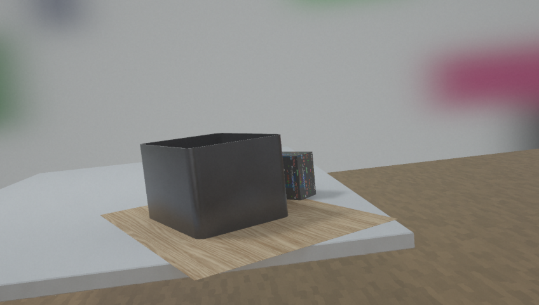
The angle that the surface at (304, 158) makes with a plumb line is 0 deg.
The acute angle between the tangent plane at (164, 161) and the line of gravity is 0 deg.
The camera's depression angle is 7 deg.
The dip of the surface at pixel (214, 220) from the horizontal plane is 90 deg.
